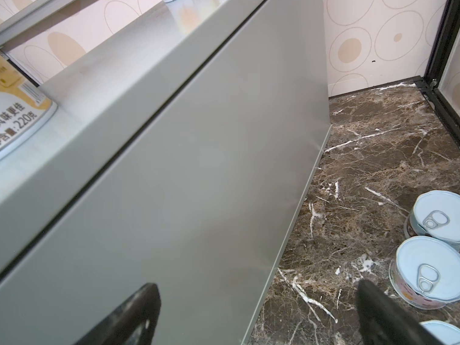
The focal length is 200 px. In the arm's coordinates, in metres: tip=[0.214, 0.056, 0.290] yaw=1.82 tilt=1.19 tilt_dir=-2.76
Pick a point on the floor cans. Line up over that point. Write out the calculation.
Floor cans: at (429, 269)
Going straight down, the gripper lands at: (318, 336)
Offset right in the picture ~ 0.156 m
Offset up in the picture ~ 0.056 m
Picture right, in the arm's axes = (cos(yaw), sin(yaw)) = (cos(1.82), sin(1.82)) = (-0.247, 0.969)
Picture up, in the arm's axes = (-sin(yaw), cos(yaw)) = (-0.969, -0.247)
Move = offset right * picture right + offset up * picture up = 0.156 * (-0.247, 0.969) + 0.056 * (-0.969, -0.247) = (-0.093, 0.137) m
New position = tip + move = (0.214, 0.056) + (-0.093, 0.137) = (0.121, 0.193) m
Length of the move = sqrt((-0.093)**2 + 0.137**2) = 0.166 m
Lined up to begin with (within 0.02 m)? 0.166 >= 0.02, so no
